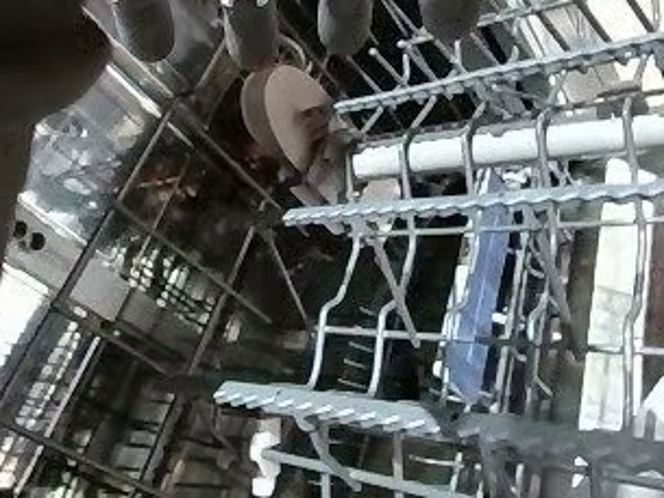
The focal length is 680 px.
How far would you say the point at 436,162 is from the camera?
385 mm

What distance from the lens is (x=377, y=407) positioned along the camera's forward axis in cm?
24.6

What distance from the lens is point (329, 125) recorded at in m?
0.399

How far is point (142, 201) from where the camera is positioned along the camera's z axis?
32.2 cm

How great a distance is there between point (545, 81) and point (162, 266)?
0.225 meters

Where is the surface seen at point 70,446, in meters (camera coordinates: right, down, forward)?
(-0.110, 0.084, 0.280)

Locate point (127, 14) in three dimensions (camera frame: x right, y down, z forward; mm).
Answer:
(-49, -56, 158)

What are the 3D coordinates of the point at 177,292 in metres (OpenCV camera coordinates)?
(-0.076, 0.022, 0.329)

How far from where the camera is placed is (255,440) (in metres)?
0.315

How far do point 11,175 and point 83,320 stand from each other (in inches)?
9.81

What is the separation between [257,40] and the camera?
7.15 inches

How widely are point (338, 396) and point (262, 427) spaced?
74 mm

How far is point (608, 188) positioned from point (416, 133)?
0.153 m

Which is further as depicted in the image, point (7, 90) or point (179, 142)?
point (179, 142)

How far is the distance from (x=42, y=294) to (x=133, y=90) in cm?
11.2

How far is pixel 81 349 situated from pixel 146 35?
6.73 inches

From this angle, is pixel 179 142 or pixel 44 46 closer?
pixel 44 46

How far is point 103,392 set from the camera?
11.54 inches

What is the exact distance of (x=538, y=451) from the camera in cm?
20.9

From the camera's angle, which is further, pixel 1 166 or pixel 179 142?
pixel 179 142

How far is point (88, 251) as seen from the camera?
29.7 centimetres
